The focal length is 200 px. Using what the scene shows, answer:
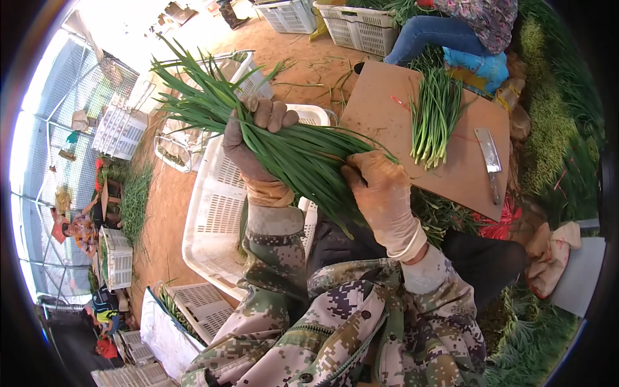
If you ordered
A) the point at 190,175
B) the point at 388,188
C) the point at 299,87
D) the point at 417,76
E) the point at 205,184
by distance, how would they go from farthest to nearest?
the point at 190,175
the point at 299,87
the point at 205,184
the point at 417,76
the point at 388,188

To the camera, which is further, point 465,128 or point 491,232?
point 491,232

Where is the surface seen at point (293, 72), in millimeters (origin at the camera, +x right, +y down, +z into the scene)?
(-114, -757, 1087)

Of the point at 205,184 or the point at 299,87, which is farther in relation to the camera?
the point at 299,87

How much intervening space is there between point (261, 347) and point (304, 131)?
0.276 meters

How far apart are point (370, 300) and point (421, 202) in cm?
49.7

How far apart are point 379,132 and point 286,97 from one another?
0.710 meters

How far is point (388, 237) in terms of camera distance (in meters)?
0.238

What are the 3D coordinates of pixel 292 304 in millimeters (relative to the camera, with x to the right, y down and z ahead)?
(-31, 183, 286)

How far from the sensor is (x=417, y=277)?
238 millimetres

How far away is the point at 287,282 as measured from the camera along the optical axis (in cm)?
32.1

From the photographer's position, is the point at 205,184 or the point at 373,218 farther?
the point at 205,184

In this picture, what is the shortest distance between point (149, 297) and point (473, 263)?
1.424 m

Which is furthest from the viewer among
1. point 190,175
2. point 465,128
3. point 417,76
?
point 190,175

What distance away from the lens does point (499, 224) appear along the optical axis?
1.970 ft

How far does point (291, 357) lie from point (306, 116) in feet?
2.081

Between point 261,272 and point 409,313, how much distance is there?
0.906ft

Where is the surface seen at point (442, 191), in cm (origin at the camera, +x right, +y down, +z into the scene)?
(36.8, -0.3, 47.3)

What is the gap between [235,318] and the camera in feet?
0.727

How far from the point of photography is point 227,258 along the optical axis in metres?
0.843

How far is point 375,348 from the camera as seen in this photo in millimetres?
181

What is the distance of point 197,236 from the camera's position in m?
0.715

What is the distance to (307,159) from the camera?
257 mm
